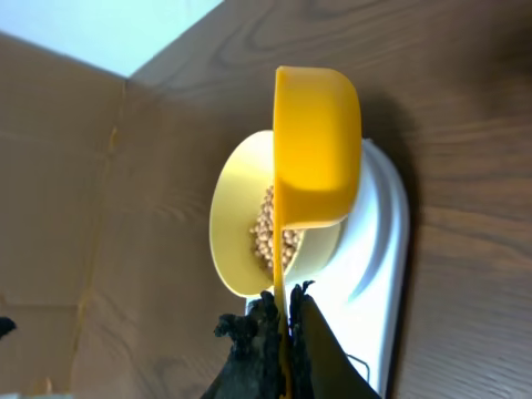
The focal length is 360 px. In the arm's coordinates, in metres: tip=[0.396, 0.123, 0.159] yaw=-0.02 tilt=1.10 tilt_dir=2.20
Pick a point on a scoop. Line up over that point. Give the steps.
Scoop: at (316, 145)
Going straight down, the gripper lands at: (507, 331)
Offset right in the picture ≈ 0.011 m, ignoring height (the point only appears left of the landing spot because of the viewpoint)
Offset up in the picture ≈ 0.053 m
Picture right, in the arm's axes = (cos(yaw), sin(yaw)) = (cos(-0.02), sin(-0.02)) = (1.000, -0.020)
Picture up, in the arm's axes = (-sin(yaw), cos(yaw)) = (0.020, 1.000)
Move = offset right × picture right + offset up × picture up = 0.011 × (1.000, -0.020) + 0.053 × (0.020, 1.000) = (0.012, 0.053) m
Goal = tip + move = (0.396, 0.123) + (0.012, 0.053) = (0.408, 0.176) m
Length of the move = √(0.012² + 0.053²) = 0.054 m
Lined up already (within 0.02 m)? 0.054 ≥ 0.02, so no
